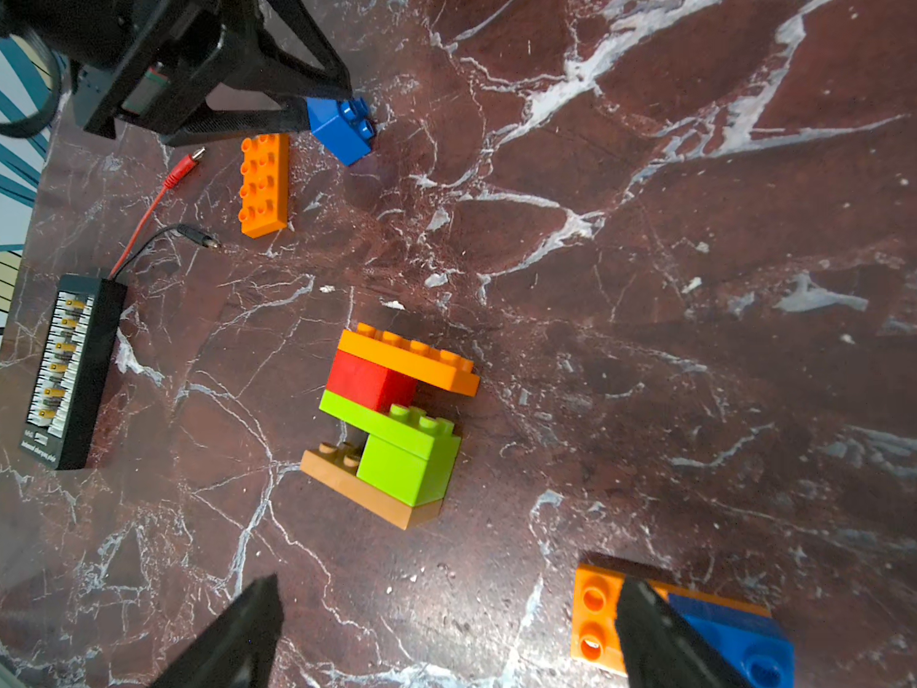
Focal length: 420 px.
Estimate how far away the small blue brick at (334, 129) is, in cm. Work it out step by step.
True span ~ 3.4 cm
Opposite edges: (314, 135), (371, 121)
Span in pixels = sqrt((371 - 314)**2 + (135 - 121)**2) = 59 px
Depth = focal length * true span / span in pixels = 420 * 3.4 / 59 = 24.2 cm
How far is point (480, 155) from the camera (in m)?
0.220
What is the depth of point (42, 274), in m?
0.410
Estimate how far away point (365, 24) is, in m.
0.270
